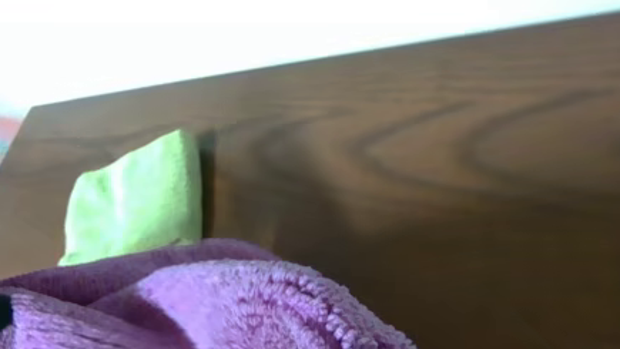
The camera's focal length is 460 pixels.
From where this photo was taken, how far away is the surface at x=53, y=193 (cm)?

66.3 centimetres from the camera.

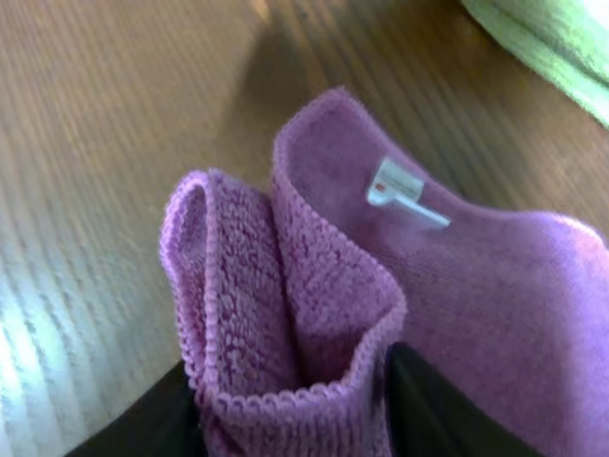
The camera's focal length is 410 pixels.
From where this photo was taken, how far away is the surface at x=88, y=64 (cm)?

18.0 centimetres from the camera.

